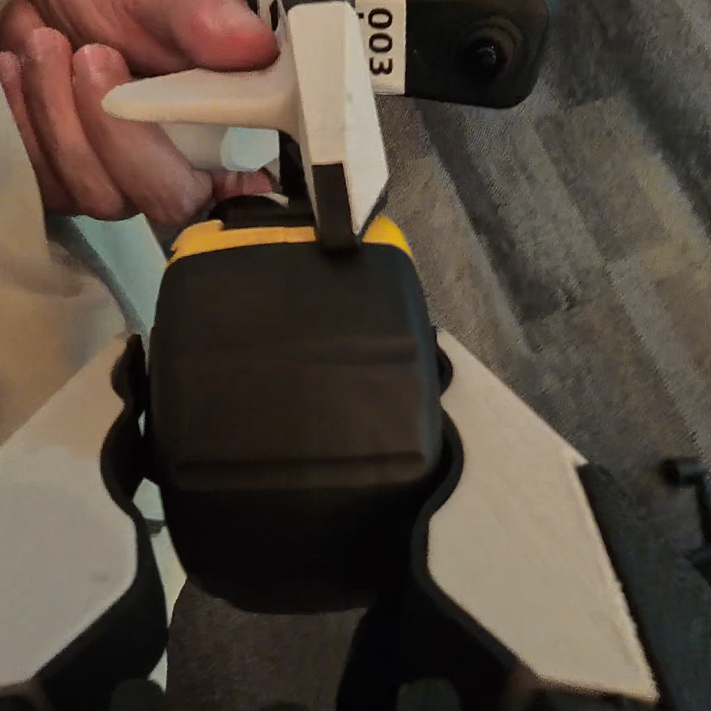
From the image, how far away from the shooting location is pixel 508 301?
1.371 metres

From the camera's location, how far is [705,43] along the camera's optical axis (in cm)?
163.3

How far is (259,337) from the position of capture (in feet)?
0.311

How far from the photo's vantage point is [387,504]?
9.2cm

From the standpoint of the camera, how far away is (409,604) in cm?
7.5

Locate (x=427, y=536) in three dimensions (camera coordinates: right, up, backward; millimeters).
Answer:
(9, -26, -78)

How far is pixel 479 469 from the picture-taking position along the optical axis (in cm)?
9.1

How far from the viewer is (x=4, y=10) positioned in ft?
0.616

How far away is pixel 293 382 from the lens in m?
0.093

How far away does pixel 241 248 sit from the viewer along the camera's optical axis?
0.104 m
